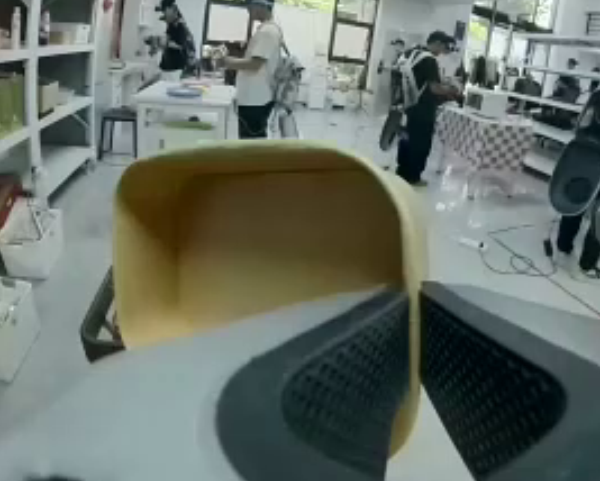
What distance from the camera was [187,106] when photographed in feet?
6.601

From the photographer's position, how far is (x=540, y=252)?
2.087 metres

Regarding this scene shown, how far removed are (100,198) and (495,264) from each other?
8.953ft

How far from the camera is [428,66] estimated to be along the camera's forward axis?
2.457 m

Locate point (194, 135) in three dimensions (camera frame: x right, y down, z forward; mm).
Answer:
(-700, -630, 2176)

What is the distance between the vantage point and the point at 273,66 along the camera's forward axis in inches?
81.89

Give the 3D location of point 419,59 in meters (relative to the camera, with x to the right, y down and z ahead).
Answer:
(0.965, -1.513, 2.463)

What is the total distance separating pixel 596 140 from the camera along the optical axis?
135.7 centimetres

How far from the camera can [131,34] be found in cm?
442.1

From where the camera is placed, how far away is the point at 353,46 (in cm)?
443.5

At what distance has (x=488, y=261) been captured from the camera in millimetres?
2033

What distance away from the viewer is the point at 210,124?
2.235m

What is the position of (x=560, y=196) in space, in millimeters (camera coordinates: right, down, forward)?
(1435, -155, 1544)
